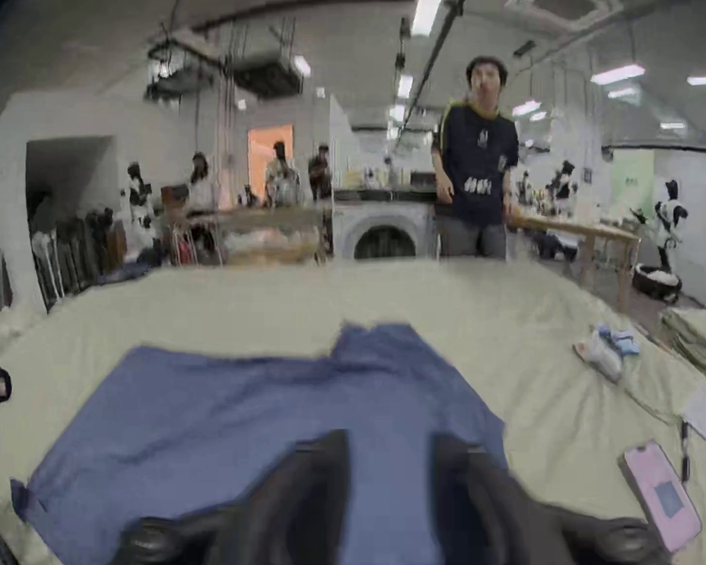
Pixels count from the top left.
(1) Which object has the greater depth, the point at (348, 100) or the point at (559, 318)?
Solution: The point at (348, 100).
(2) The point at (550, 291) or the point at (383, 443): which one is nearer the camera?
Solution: The point at (383, 443).
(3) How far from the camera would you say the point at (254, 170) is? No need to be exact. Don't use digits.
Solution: Six hundred eighteen centimetres.
